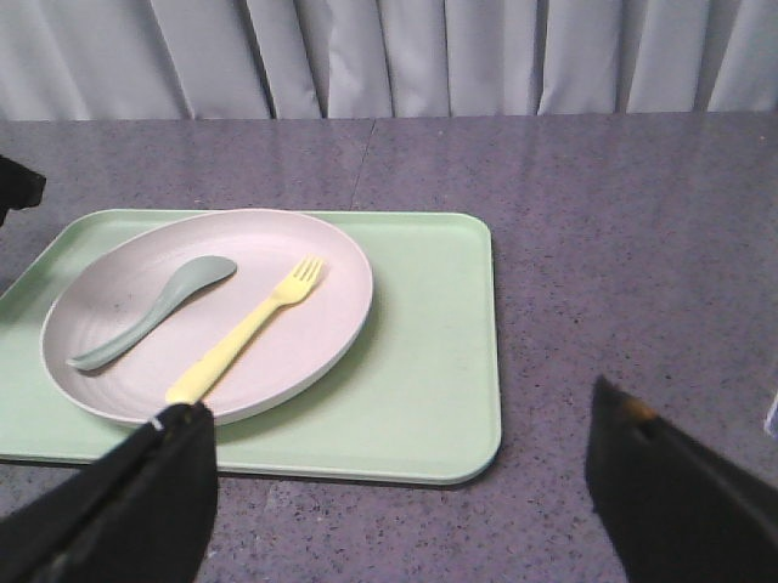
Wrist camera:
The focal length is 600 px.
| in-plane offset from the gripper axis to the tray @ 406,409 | right: 0.3 inches and down: 5.3 inches |
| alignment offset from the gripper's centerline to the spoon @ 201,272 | left: 5.9 inches and down: 3.6 inches |
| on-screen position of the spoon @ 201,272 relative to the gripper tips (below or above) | above |
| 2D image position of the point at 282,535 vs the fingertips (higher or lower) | lower |
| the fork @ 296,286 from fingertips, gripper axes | left: 2.9 inches, down: 3.9 inches and forward: 13.1 inches |
